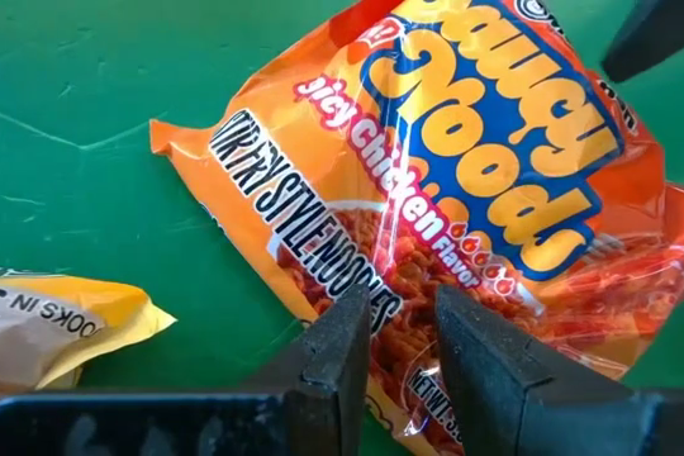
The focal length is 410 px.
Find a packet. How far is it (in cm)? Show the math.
Pixel: (424, 157)
Edge pixels: (302, 319), (595, 74)
Size in the image = sqrt((595 - 302)^2 + (319 - 74)^2) = 382 px
Actual size: about 9.4 cm
Depth = focal length * actual size / size in the image = 410 * 9.4 / 382 = 10.1 cm
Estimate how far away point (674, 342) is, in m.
0.149
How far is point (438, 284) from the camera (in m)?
0.100
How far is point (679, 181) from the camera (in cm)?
18.2
